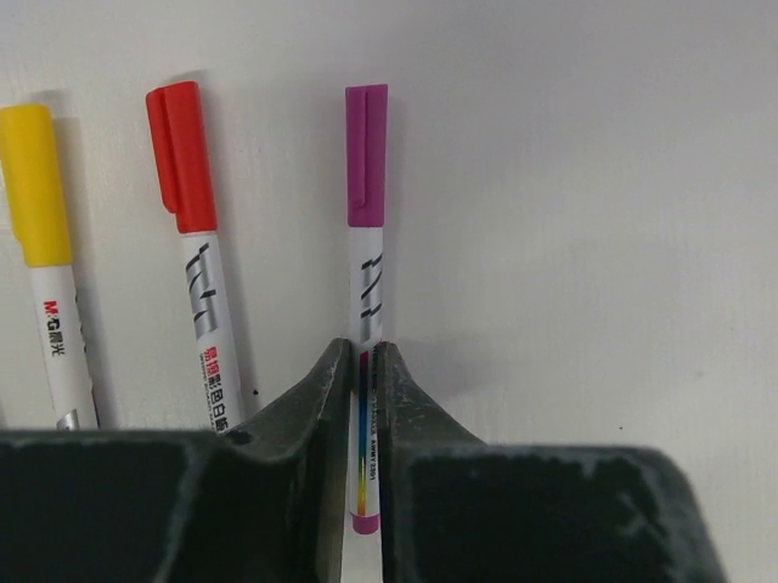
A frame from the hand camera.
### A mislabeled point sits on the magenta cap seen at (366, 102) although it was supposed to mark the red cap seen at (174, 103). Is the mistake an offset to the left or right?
Right.

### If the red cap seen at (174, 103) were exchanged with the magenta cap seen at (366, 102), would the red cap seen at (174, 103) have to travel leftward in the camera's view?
No.

